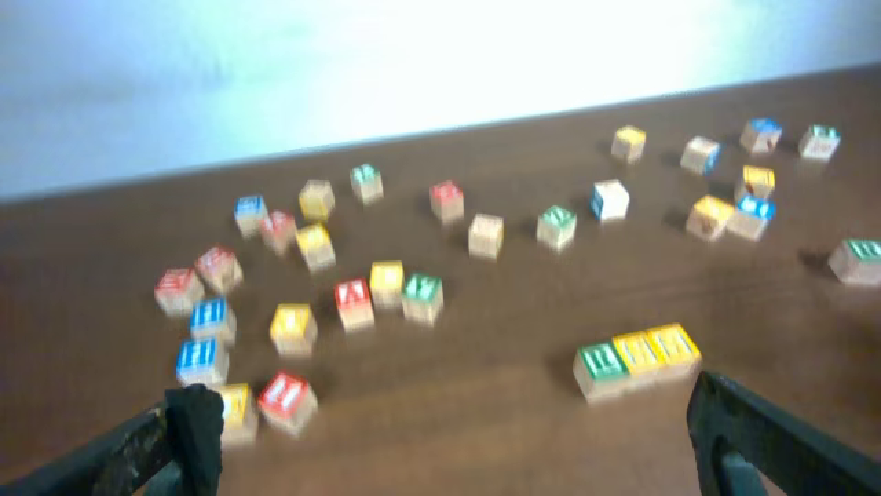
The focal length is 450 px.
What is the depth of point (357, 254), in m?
0.50
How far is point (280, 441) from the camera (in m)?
0.35
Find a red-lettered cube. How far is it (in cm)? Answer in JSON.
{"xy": [350, 291], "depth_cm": 41.9}
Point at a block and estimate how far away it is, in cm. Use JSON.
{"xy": [218, 267], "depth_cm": 45.6}
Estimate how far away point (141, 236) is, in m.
0.55
